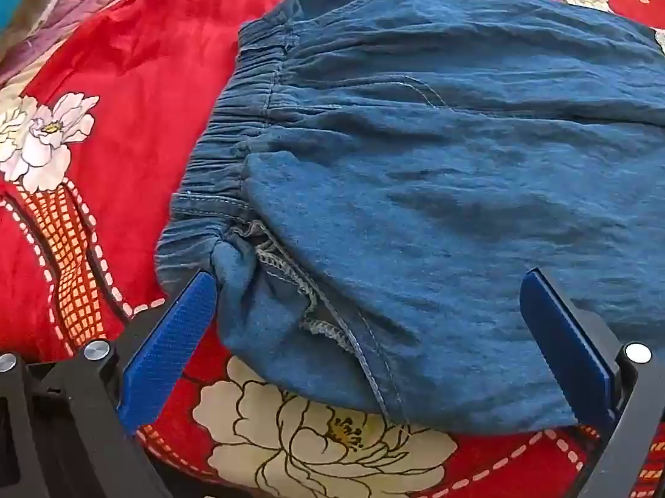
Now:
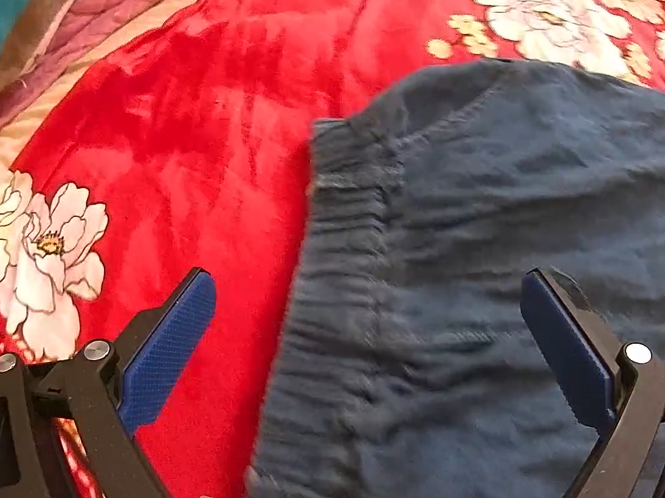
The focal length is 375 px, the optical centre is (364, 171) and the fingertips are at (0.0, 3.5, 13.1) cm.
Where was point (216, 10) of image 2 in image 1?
out of view
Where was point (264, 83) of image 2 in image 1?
[211, 15]
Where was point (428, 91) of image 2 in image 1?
out of view
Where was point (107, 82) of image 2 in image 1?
[98, 27]
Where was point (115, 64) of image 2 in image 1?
[105, 15]
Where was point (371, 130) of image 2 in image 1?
[276, 17]
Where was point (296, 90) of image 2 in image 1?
[233, 16]
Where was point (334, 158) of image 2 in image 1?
[253, 36]
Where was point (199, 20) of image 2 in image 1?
out of view
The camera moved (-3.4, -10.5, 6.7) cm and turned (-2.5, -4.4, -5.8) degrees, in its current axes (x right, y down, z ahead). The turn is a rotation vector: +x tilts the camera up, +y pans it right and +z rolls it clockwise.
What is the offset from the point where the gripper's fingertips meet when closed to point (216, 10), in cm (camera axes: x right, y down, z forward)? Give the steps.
Match in image 1: out of view, so can't triangulate
Depth by eye ≈ 25.7 cm
Right of the camera ≈ -11.6 cm
Down from the camera ≈ -12.6 cm
From the fingertips = (right, down, depth) - fingertips = (-11.6, -12.6, 25.7) - (0.0, 3.5, 13.1) = (-11.6, -16.1, 12.6) cm
Would the fingertips close on that exact spot? no
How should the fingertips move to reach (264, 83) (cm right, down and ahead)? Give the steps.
Match in image 1: (211, 15)
Lens distortion: too large to triangulate
Depth by eye ≈ 22.0 cm
Right of the camera ≈ -6.2 cm
Down from the camera ≈ -5.4 cm
From the fingertips = (right, down, depth) - fingertips = (-6.2, -5.4, 22.0) - (0.0, 3.5, 13.1) = (-6.2, -8.9, 8.9) cm
Would the fingertips close on that exact spot? no
